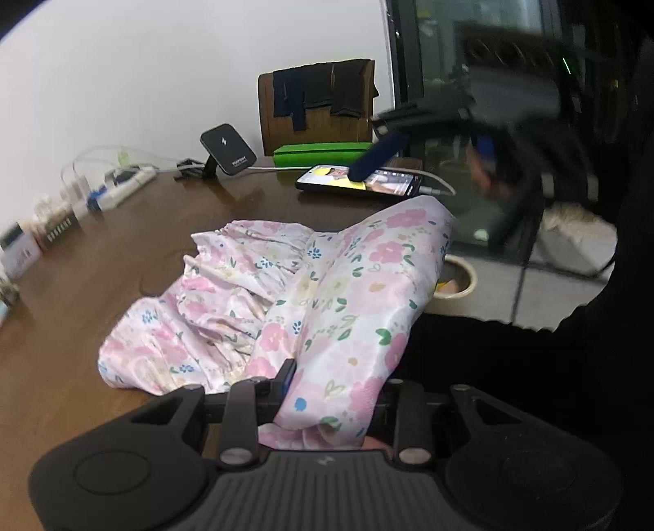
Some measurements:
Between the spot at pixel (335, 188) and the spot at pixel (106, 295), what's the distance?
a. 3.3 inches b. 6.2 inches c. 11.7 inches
c. 11.7 inches
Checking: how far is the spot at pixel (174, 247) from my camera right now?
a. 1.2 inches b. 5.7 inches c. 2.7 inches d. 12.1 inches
d. 12.1 inches
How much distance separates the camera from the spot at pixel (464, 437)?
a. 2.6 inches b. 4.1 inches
a. 2.6 inches
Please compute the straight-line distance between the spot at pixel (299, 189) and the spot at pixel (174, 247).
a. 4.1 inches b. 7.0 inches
b. 7.0 inches
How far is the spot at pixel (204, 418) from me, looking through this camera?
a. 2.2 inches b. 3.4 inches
b. 3.4 inches
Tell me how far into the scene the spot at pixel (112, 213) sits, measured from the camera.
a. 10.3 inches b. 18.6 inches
b. 18.6 inches
